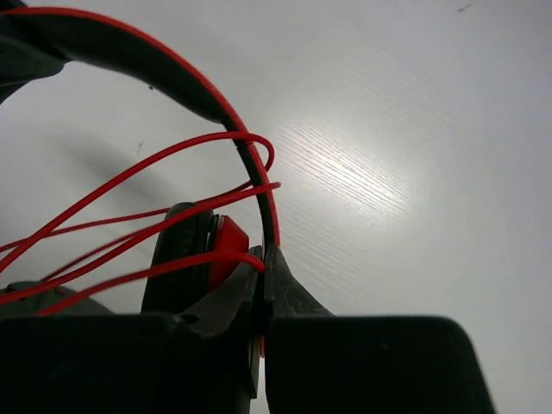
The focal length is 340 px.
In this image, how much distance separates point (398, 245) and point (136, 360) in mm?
364

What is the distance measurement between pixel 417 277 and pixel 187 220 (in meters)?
0.296

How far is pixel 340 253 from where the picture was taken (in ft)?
1.166

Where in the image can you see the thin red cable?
(172, 265)

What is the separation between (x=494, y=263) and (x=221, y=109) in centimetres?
37.5

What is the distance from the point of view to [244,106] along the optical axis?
34.3 cm

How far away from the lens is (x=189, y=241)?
14.9 centimetres

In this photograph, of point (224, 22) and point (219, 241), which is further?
point (224, 22)

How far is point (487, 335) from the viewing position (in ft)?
1.240

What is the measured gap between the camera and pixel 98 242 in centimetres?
32.2

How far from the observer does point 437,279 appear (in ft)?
1.215

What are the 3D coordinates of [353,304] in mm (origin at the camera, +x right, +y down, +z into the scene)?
(79, 100, 356)

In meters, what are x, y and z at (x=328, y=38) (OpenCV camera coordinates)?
(0.053, -0.180, 0.356)

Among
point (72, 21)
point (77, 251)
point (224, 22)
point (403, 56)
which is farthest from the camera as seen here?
point (403, 56)

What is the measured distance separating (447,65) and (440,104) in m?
0.046

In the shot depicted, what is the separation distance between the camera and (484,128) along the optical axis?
0.381m

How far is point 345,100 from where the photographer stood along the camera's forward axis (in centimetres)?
35.8

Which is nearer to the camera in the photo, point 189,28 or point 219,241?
point 219,241
